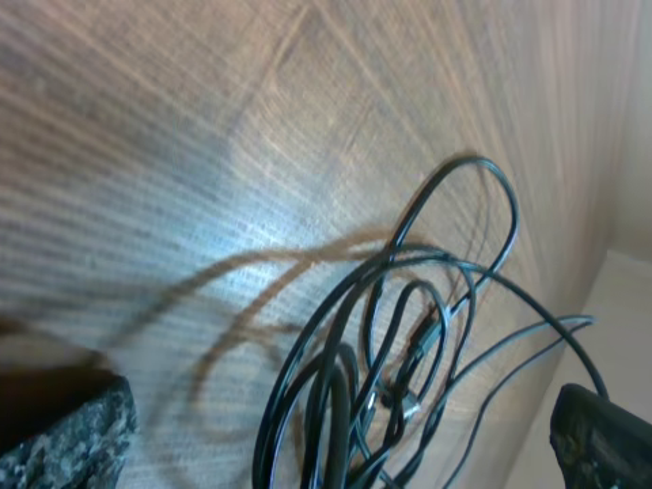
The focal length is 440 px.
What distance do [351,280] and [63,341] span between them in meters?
0.09

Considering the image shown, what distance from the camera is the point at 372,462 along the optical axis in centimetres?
21.2

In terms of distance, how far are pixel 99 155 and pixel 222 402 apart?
0.08m

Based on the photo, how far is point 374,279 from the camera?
0.17 m

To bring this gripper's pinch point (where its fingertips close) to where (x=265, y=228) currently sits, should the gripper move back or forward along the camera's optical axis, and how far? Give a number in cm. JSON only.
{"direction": "forward", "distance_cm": 2.3}

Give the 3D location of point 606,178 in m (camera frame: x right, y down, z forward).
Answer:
(0.353, -0.083, 0.534)

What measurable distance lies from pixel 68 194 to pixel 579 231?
0.54 metres

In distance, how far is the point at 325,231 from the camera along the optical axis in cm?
13.8

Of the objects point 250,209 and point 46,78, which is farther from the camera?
point 250,209

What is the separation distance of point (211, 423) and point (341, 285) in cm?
6.0

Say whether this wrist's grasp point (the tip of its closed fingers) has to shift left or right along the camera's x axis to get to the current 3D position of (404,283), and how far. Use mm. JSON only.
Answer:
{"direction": "right", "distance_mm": 31}

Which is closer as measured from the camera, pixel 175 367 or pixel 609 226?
pixel 175 367

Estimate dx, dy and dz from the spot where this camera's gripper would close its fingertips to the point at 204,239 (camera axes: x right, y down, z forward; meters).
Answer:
(-0.032, -0.035, 0.009)

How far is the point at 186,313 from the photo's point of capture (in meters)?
0.11

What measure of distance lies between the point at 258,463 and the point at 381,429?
0.09m

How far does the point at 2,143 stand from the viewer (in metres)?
0.07

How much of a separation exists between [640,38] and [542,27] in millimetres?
282

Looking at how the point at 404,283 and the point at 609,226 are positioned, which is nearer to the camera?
the point at 404,283

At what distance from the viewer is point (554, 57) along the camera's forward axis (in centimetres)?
24.6

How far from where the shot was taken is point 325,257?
142 mm

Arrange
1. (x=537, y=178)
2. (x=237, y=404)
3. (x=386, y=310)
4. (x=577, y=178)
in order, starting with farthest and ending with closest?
(x=577, y=178) → (x=537, y=178) → (x=386, y=310) → (x=237, y=404)

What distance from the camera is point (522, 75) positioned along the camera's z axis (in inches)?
8.58

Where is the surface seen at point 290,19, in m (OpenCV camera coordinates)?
(-0.008, -0.052, 0.101)

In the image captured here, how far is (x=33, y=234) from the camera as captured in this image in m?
0.08

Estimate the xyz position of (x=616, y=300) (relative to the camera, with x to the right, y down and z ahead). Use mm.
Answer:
(574, 112, 837)

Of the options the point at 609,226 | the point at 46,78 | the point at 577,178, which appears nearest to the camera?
the point at 46,78

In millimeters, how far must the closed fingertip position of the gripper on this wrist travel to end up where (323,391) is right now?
59
